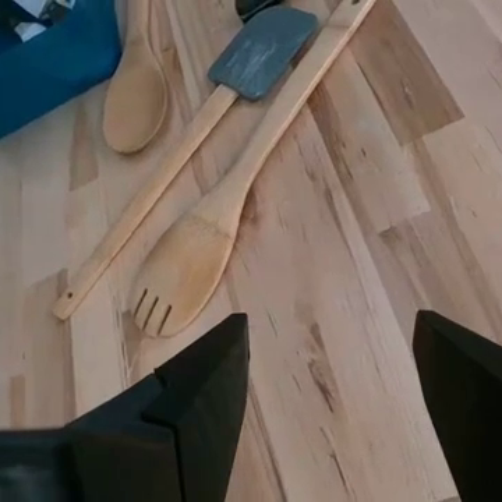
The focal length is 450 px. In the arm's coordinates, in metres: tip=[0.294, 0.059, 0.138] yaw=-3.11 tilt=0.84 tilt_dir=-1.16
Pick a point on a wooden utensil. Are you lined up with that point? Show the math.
Wooden utensil: pixel (183, 267)
Going straight down, the gripper lands at: (427, 389)
Gap right in the image ≈ -0.147 m
Gap up in the image ≈ 0.083 m
Image right, in the arm's axes = (cos(yaw), sin(yaw)) = (cos(-3.11), sin(-3.11)) = (-1.000, -0.032)
Image up, in the arm's axes = (-sin(yaw), cos(yaw)) = (0.032, -1.000)
Move = gap right × image right + gap up × image up = -0.147 × (-1.000, -0.032) + 0.083 × (0.032, -1.000) = (0.150, -0.078) m
Target = tip + move = (0.294, 0.059) + (0.150, -0.078) = (0.444, -0.019) m
Length of the move = √(0.150² + (-0.078)²) = 0.169 m
Lined up (within 0.02 m)? 0.169 ≥ 0.02, so no
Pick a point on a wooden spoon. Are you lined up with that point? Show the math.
Wooden spoon: pixel (137, 102)
Going straight down, the gripper lands at: (427, 389)
Gap right in the image ≈ -0.212 m
Gap up in the image ≈ 0.242 m
Image right, in the arm's axes = (cos(yaw), sin(yaw)) = (cos(-3.11), sin(-3.11)) = (-1.000, -0.032)
Image up, in the arm's axes = (-sin(yaw), cos(yaw)) = (0.032, -1.000)
Move = gap right × image right + gap up × image up = -0.212 × (-1.000, -0.032) + 0.242 × (0.032, -1.000) = (0.220, -0.235) m
Target = tip + move = (0.294, 0.059) + (0.220, -0.235) = (0.514, -0.176) m
Length of the move = √(0.220² + (-0.235)²) = 0.322 m
Lined up (within 0.02 m)? 0.322 ≥ 0.02, so no
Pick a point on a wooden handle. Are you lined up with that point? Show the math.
Wooden handle: pixel (223, 96)
Going straight down, the gripper lands at: (427, 389)
Gap right in the image ≈ -0.127 m
Gap up in the image ≈ 0.221 m
Image right, in the arm's axes = (cos(yaw), sin(yaw)) = (cos(-3.11), sin(-3.11)) = (-1.000, -0.032)
Image up, in the arm's axes = (-sin(yaw), cos(yaw)) = (0.032, -1.000)
Move = gap right × image right + gap up × image up = -0.127 × (-1.000, -0.032) + 0.221 × (0.032, -1.000) = (0.134, -0.217) m
Target = tip + move = (0.294, 0.059) + (0.134, -0.217) = (0.428, -0.158) m
Length of the move = √(0.134² + (-0.217)²) = 0.255 m
Lined up (within 0.02 m)? 0.255 ≥ 0.02, so no
